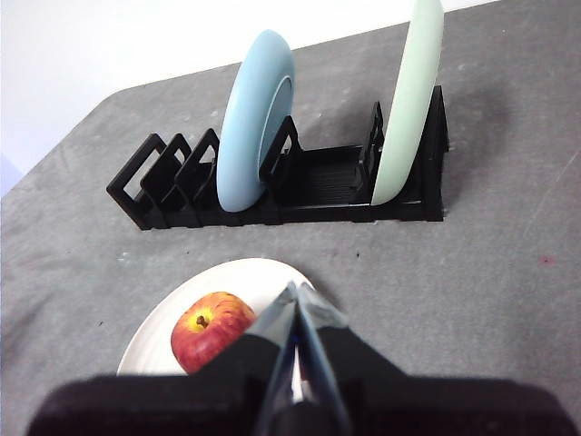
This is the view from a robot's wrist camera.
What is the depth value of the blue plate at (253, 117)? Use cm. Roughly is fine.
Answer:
Roughly 37 cm from the viewpoint.
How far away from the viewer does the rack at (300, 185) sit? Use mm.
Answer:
Looks like 506 mm.
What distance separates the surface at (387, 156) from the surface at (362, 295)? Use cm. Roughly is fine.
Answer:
Roughly 13 cm.
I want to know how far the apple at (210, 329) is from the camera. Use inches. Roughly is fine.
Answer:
12 in from the camera.
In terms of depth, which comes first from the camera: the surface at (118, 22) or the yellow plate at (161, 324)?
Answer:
The yellow plate at (161, 324) is the nearer one.
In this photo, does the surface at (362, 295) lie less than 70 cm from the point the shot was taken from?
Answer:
yes
